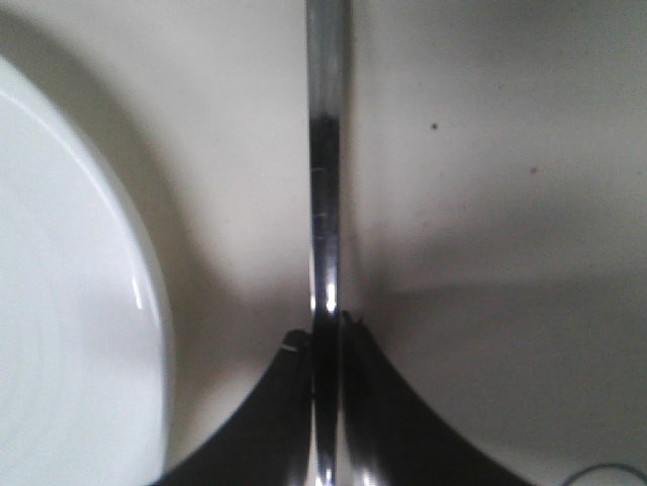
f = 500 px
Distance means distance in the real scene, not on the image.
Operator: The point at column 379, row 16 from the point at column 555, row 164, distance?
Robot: approx 5.3 cm
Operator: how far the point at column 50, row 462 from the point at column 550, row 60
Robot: Around 16.9 cm.
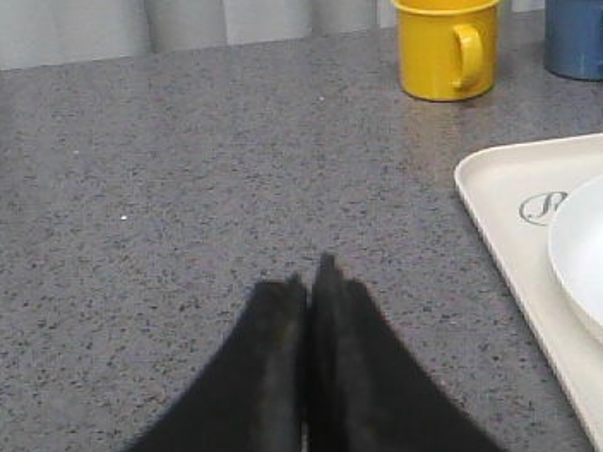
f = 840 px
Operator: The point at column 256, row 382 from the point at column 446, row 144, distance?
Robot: approx 44.9 cm
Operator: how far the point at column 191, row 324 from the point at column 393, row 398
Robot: Around 31.3 cm.
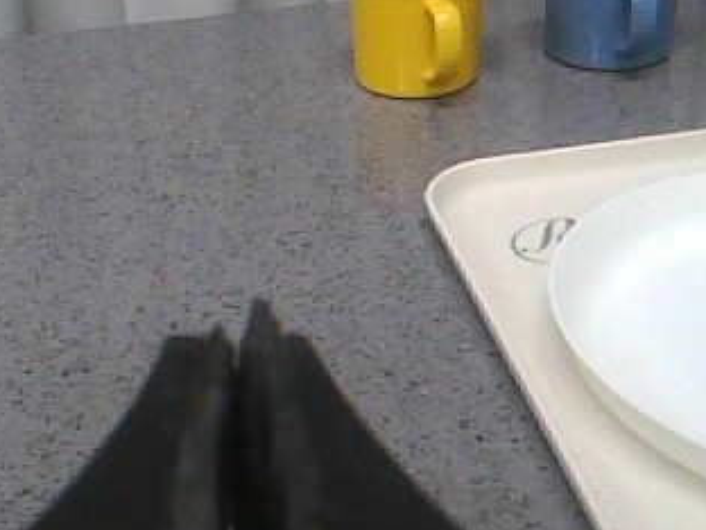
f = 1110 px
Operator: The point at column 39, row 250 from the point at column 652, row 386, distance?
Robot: approx 25.0 cm
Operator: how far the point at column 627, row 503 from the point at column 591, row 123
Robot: Around 26.2 cm.
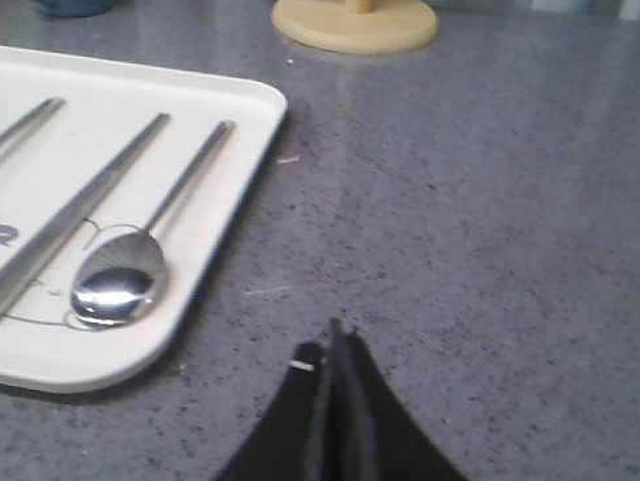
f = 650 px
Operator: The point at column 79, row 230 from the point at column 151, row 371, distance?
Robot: approx 9.9 cm
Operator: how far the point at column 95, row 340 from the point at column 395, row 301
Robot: Around 12.7 cm.
